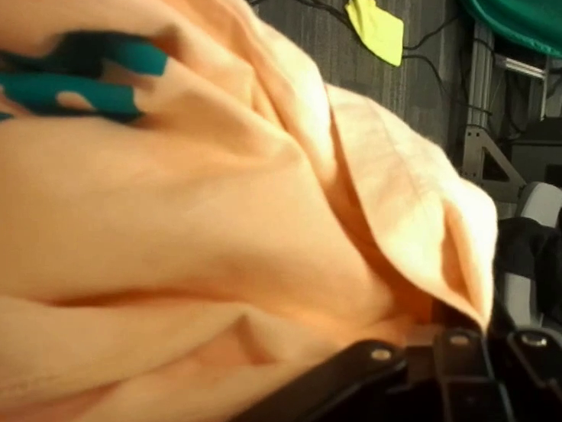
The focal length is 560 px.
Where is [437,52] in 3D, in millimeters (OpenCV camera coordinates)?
(603, -613, 2131)

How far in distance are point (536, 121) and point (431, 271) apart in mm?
2766

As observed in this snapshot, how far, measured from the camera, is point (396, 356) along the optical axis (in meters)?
0.12

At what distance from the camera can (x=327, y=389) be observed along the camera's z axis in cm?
10.5

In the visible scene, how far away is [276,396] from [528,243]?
68.59 inches

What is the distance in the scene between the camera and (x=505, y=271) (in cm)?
166.7

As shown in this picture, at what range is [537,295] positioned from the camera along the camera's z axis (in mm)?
1756

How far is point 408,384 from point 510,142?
2.54 metres

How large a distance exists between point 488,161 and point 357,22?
3.320 feet

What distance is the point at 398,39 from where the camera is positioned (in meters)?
1.89

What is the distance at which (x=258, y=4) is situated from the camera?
141.0 centimetres

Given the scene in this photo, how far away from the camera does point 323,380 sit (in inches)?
4.27

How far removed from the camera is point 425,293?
146 millimetres

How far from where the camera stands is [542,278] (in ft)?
5.65

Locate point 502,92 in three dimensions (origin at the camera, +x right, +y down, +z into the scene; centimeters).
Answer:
(102.1, -54.8, 249.7)

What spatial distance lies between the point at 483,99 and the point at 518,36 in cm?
34.7

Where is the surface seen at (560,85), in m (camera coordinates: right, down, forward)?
(1.523, -0.692, 2.912)

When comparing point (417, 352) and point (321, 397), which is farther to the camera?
point (417, 352)

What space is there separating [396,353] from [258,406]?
33mm
